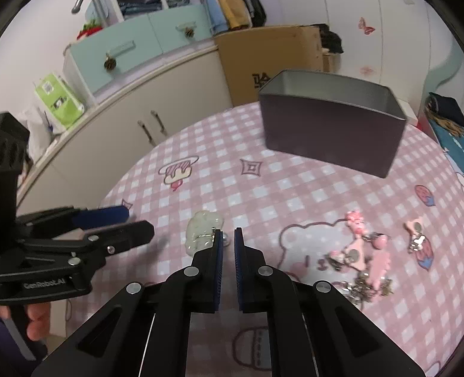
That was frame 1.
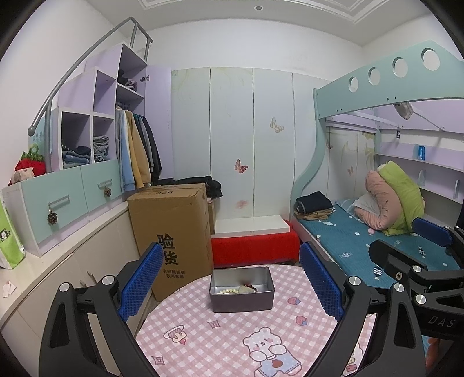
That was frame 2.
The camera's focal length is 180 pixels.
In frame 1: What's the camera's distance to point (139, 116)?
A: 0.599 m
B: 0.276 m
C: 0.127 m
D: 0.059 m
A: 0.599 m

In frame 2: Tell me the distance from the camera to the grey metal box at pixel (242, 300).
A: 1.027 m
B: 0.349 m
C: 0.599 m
B: 0.349 m

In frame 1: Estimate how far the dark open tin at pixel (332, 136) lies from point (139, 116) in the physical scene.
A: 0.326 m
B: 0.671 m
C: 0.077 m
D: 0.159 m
B: 0.671 m

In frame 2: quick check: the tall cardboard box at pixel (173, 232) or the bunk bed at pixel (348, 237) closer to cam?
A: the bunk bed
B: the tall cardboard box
B: the tall cardboard box

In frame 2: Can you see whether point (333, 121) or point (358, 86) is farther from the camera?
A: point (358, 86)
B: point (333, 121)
B: point (333, 121)

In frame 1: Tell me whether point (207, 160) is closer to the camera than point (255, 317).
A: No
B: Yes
A: No

